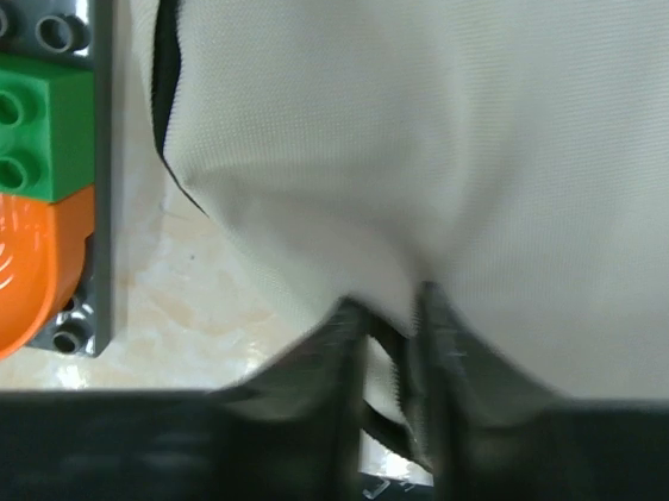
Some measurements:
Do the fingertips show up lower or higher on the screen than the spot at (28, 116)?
lower
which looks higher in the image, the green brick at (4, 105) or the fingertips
the green brick at (4, 105)
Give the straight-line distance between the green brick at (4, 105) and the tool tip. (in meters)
0.11
